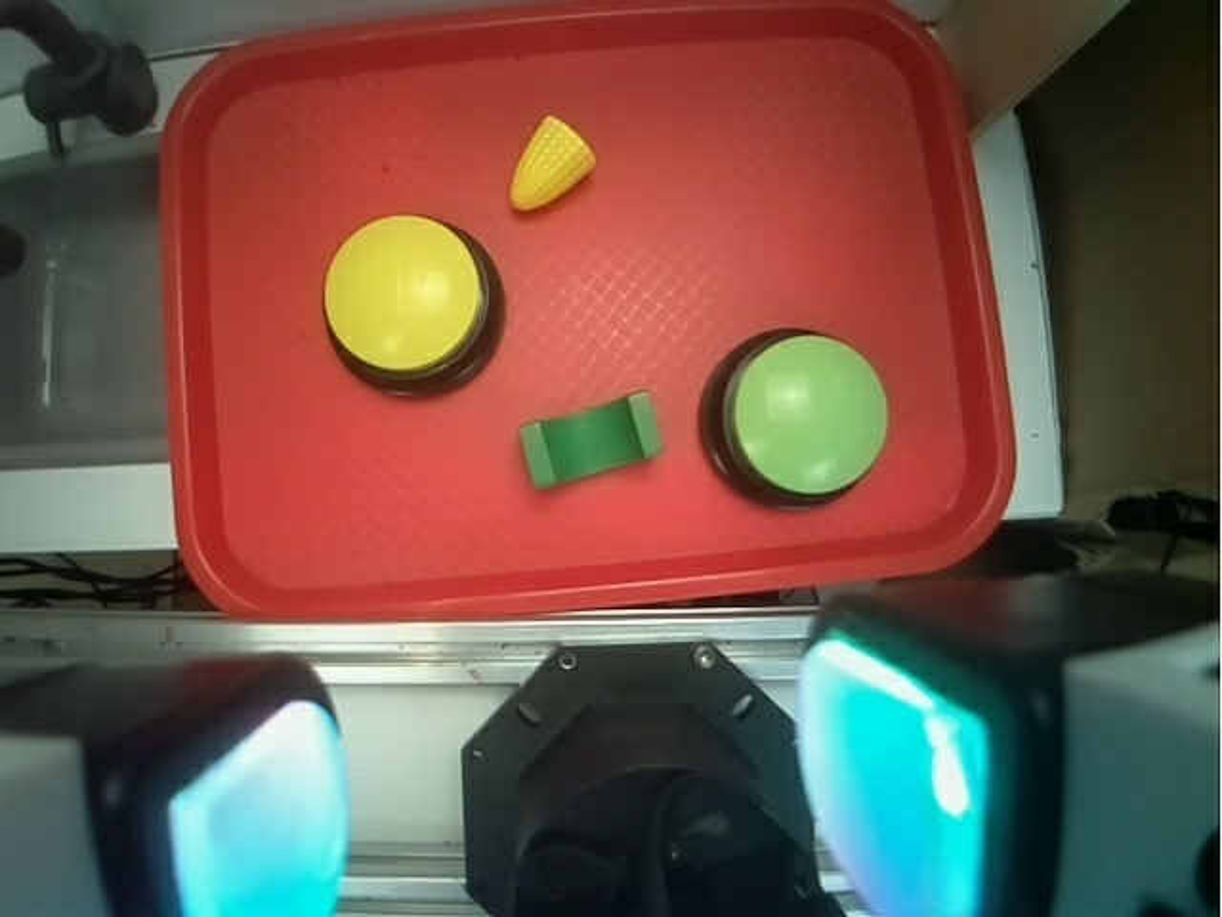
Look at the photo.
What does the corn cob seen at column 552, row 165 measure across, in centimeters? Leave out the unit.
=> 2.8
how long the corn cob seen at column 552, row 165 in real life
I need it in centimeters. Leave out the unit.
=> 4.4
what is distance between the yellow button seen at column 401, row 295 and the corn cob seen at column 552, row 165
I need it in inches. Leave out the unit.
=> 3.7
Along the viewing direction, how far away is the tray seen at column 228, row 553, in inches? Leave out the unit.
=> 11.6
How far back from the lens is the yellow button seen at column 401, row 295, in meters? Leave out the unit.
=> 0.279
